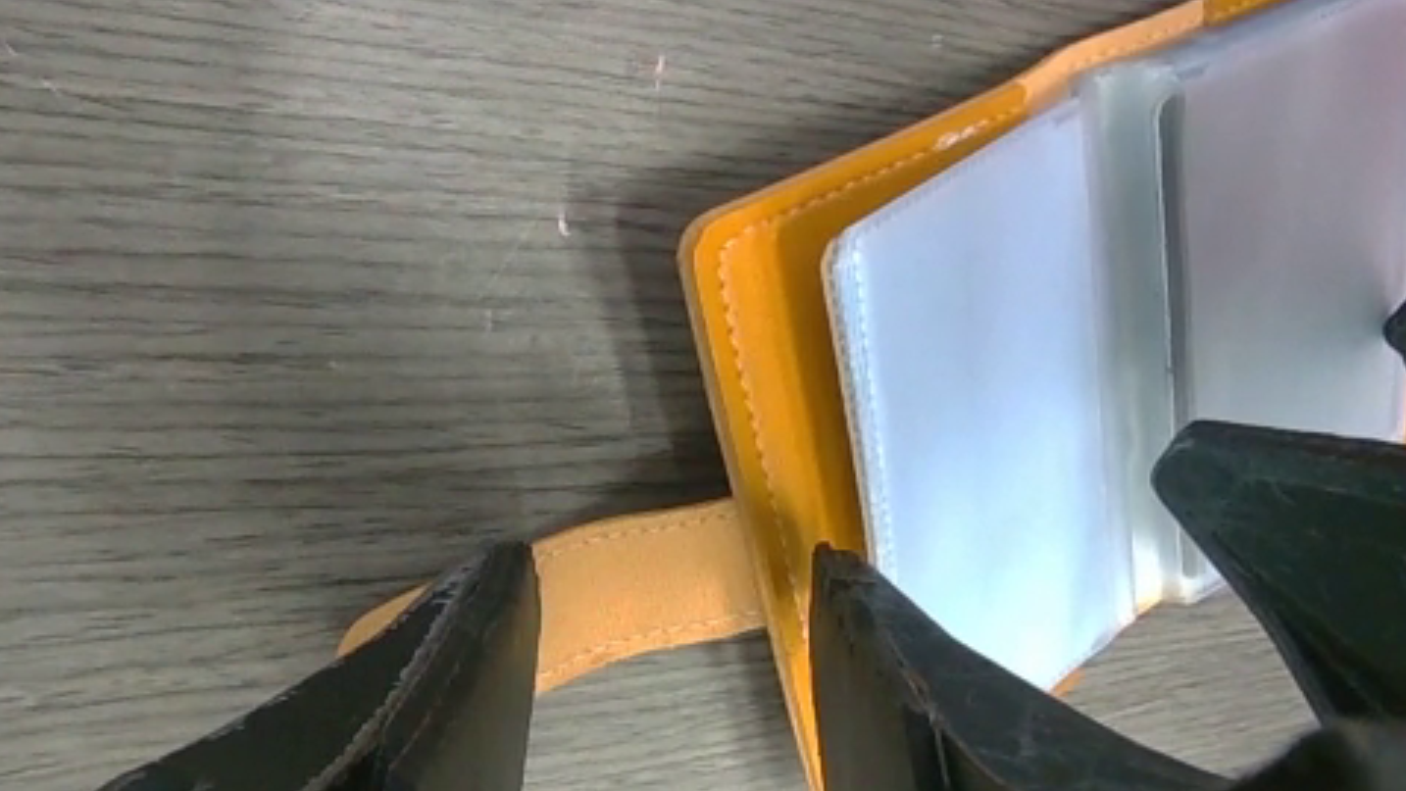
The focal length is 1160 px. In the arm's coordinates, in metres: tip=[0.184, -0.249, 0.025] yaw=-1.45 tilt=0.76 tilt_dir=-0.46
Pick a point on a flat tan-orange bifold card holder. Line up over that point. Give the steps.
Flat tan-orange bifold card holder: at (766, 316)
Spot straight below the gripper: (643, 561)
Error right in the picture ≈ 0.012 m
Error up in the picture ≈ 0.034 m
Picture right, in the arm's axes = (cos(yaw), sin(yaw)) = (cos(-1.45), sin(-1.45)) = (0.121, -0.993)
Picture up, in the arm's axes = (-sin(yaw), cos(yaw)) = (0.993, 0.121)
Move = error right × picture right + error up × picture up = 0.012 × (0.121, -0.993) + 0.034 × (0.993, 0.121) = (0.035, -0.008) m
Target = tip + move = (0.184, -0.249) + (0.035, -0.008) = (0.219, -0.257) m
Length of the move = √(0.035² + (-0.008)²) = 0.036 m
Lined up before moving (within 0.02 m)? 0.036 ≥ 0.02, so no
